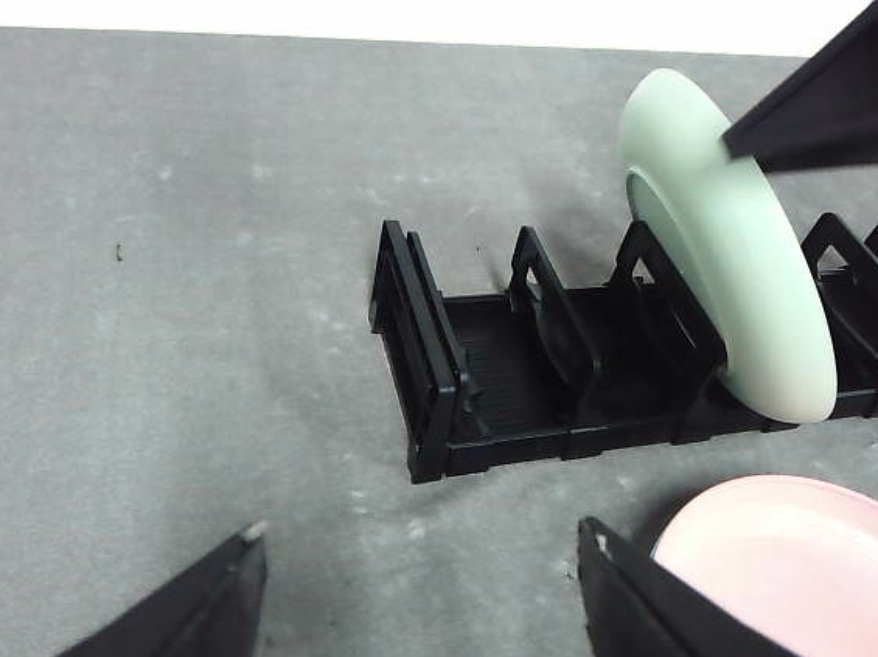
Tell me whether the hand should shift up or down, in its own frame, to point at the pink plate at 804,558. down
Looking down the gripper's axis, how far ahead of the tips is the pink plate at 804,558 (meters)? 0.208 meters
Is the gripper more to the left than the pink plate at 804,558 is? yes
